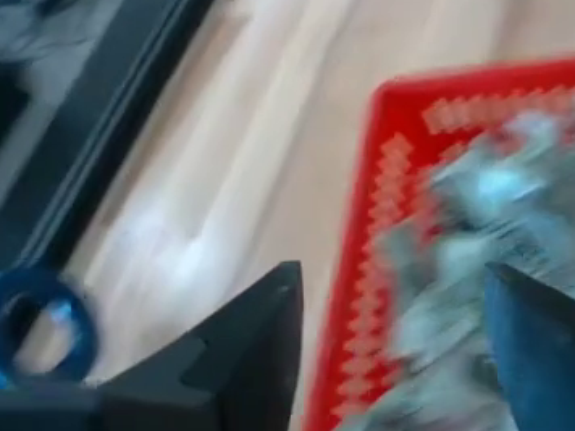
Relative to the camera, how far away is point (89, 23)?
2.507 meters

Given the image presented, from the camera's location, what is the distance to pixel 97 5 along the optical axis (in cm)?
255.3

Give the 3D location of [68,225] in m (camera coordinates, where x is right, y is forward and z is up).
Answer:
(-0.138, 0.350, -0.006)

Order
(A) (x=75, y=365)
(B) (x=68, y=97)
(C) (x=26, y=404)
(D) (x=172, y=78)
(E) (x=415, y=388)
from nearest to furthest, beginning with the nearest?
(C) (x=26, y=404)
(E) (x=415, y=388)
(A) (x=75, y=365)
(D) (x=172, y=78)
(B) (x=68, y=97)

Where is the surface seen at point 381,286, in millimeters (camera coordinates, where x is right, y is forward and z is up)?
(33, 178, -24)

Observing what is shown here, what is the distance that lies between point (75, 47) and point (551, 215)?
2.662 metres

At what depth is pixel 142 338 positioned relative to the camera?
0.289 metres

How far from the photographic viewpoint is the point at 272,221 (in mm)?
274

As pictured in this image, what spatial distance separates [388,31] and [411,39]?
0.017 meters

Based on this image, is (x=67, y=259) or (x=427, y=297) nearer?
(x=427, y=297)

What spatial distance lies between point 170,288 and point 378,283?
0.150 m

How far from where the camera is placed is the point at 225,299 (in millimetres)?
269

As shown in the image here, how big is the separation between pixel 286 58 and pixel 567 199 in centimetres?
20.8

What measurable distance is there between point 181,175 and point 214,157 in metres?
0.025

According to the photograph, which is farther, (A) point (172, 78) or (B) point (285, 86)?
(A) point (172, 78)

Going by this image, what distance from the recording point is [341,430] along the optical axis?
6.32 inches

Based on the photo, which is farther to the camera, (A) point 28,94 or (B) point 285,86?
(A) point 28,94

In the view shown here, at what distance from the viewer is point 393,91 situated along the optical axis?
194 mm

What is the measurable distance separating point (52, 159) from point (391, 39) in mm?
2091

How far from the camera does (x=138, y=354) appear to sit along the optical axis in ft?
0.938

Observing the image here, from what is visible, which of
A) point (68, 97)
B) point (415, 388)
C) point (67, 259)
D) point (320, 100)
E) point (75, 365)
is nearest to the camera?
point (415, 388)

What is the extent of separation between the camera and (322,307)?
0.237m

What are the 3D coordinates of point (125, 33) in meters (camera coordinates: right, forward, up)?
(-0.685, 2.282, 0.779)
